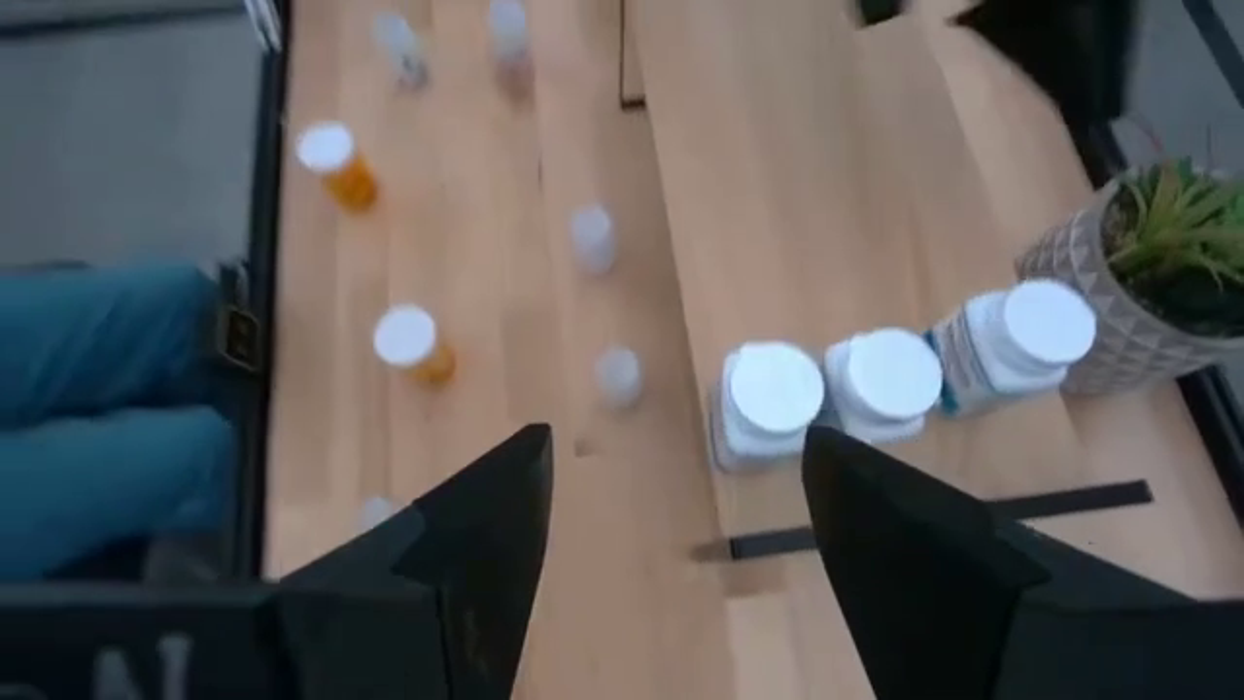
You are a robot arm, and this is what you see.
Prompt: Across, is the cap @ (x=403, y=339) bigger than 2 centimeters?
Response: yes

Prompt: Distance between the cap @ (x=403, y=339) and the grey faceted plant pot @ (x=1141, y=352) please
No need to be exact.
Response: 49 centimeters

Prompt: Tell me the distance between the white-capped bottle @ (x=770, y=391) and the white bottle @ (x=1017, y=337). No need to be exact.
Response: 11 centimeters

